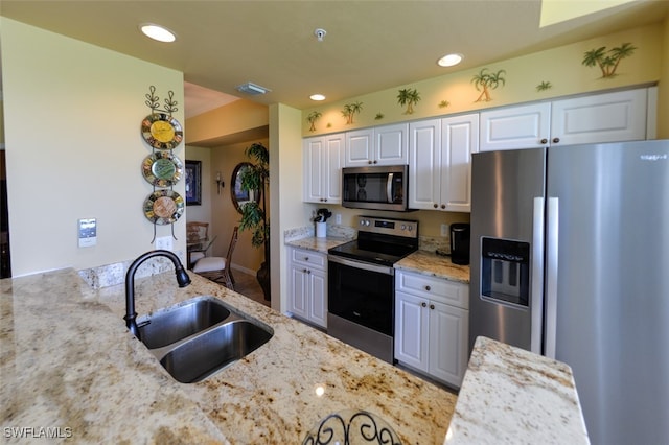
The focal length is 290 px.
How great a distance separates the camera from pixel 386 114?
2607 millimetres

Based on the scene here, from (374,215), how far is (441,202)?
91 cm

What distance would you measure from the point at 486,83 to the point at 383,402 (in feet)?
7.27

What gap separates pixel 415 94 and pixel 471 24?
0.86 meters

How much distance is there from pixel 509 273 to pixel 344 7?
1.75m

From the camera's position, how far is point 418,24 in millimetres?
1561

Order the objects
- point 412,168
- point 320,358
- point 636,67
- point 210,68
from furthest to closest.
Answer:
point 412,168
point 210,68
point 636,67
point 320,358

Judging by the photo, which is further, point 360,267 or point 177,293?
point 360,267

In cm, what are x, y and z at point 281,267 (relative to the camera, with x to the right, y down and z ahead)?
(-58, 50, 315)

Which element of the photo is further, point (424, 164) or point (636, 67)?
point (424, 164)

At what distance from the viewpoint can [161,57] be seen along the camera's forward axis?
75.6 inches

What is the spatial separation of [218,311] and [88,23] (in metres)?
1.70

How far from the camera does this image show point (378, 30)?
1618mm

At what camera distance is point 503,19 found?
1.51 meters

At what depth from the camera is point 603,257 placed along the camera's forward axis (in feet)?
4.60

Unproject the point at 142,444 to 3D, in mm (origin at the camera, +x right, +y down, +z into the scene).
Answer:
(-347, 402, 518)

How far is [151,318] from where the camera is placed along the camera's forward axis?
1422 mm

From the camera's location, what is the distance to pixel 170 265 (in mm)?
2084

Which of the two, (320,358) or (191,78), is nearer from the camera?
(320,358)

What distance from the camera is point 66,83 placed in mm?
1673

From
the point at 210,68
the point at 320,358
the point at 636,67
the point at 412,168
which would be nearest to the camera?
the point at 320,358

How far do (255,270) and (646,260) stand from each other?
455 cm

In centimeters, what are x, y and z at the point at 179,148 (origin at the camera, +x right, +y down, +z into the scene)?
(-117, -55, 215)
